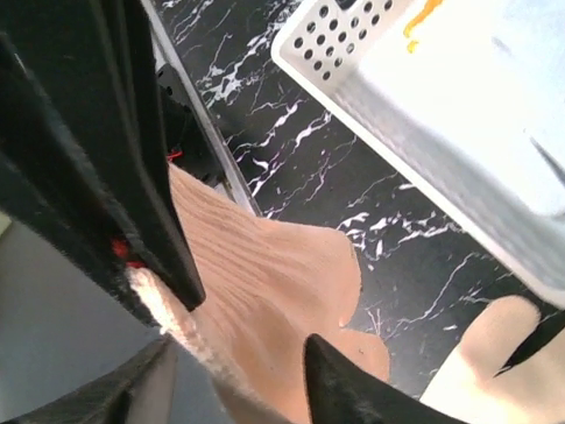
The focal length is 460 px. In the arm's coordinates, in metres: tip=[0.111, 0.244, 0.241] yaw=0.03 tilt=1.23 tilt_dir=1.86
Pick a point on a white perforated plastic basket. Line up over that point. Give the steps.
White perforated plastic basket: pixel (431, 111)
Where the gripper would land: (425, 381)
Gap right in the image ≈ 0.029 m
Gap up in the image ≈ 0.207 m
Image right, in the arm's axes = (cos(yaw), sin(yaw)) = (cos(0.03), sin(0.03)) = (1.000, 0.030)
Image up, in the arm's axes = (-sin(yaw), cos(yaw)) = (-0.030, 1.000)
Move = gap right * image right + gap up * image up = 0.029 * (1.000, 0.030) + 0.207 * (-0.030, 1.000) = (0.023, 0.208) m
Target = tip + move = (0.111, 0.244) + (0.023, 0.208) = (0.134, 0.452) m
Length of the move = sqrt(0.023^2 + 0.208^2) = 0.209 m
Lined up to begin with (within 0.02 m)? 0.209 >= 0.02, so no
